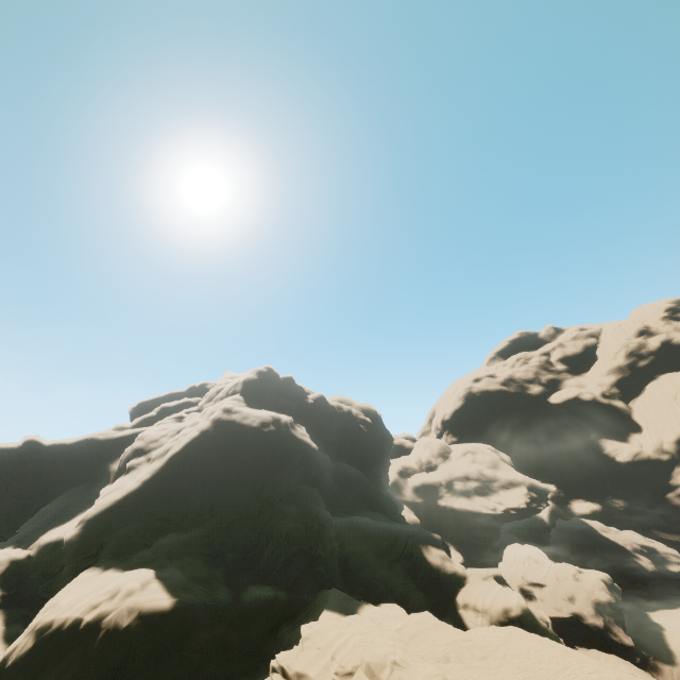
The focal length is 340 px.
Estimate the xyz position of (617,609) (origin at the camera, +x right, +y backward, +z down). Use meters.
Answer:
(35.04, -42.88, 33.97)

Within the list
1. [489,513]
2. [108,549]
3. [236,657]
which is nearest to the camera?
[236,657]

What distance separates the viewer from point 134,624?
2078 centimetres

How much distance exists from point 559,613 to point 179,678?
44974 millimetres

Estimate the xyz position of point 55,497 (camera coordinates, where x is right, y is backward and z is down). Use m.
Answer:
(-35.19, -42.09, 19.53)

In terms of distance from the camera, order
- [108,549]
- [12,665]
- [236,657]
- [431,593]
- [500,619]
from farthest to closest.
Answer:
[431,593] > [500,619] > [108,549] > [236,657] > [12,665]

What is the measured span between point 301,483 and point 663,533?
8719 cm

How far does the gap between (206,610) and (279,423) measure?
2057 cm

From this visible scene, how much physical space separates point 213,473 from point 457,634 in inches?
991

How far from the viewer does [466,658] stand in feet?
69.5

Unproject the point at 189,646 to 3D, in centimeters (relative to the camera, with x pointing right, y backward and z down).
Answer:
(-966, -2184, 1969)

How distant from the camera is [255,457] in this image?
37656mm

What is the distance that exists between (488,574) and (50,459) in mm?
53959

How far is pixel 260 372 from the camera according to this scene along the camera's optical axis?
2213 inches

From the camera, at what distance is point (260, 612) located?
2602 cm

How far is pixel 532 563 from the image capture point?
51312 mm

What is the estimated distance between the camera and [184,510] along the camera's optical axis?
111 ft

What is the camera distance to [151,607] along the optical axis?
21.8 meters

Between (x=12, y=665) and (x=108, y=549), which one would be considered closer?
(x=12, y=665)

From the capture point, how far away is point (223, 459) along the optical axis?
36875 millimetres

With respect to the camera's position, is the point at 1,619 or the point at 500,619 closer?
the point at 1,619

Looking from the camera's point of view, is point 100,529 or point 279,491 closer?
point 100,529

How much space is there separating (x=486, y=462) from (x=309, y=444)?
174ft
